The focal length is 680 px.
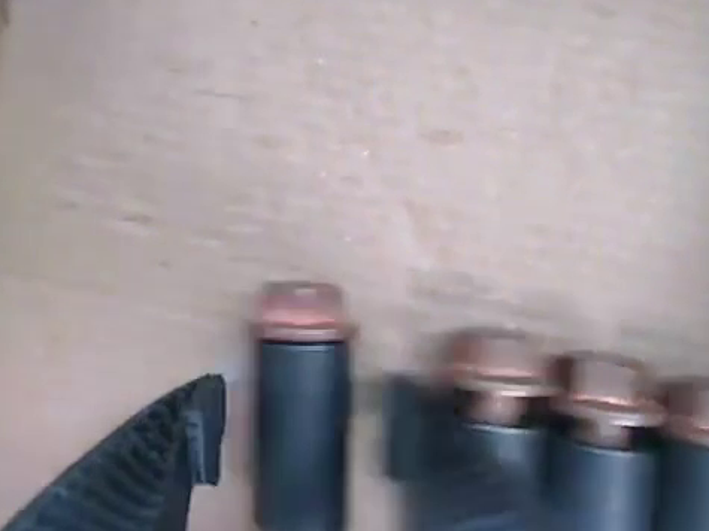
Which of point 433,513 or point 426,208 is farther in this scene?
point 426,208

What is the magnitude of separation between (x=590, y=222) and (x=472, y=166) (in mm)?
24

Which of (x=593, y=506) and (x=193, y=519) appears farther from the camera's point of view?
(x=193, y=519)

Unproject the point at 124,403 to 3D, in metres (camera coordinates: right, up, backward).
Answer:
(-0.046, -0.028, -0.133)

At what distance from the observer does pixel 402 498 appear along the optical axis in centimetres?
13.2

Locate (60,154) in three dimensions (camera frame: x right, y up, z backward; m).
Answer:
(-0.059, 0.022, -0.132)

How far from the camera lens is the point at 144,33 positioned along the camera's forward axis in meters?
0.13

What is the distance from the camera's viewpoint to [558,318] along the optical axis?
13.1 cm

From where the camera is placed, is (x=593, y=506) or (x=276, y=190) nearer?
(x=593, y=506)

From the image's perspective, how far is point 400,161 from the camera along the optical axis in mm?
131

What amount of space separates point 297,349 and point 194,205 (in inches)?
1.60

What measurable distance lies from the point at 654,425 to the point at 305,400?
5.8 centimetres

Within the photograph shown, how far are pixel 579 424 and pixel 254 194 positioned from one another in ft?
0.23

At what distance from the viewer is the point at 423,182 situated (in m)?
0.13

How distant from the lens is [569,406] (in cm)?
11.4

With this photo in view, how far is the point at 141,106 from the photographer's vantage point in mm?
132

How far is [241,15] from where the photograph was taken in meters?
0.13

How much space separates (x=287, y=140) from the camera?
0.431ft

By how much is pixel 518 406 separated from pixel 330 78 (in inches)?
2.72

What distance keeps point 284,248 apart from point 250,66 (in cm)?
3.6

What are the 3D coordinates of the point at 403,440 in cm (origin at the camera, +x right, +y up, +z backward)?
(0.8, -2.9, -11.6)
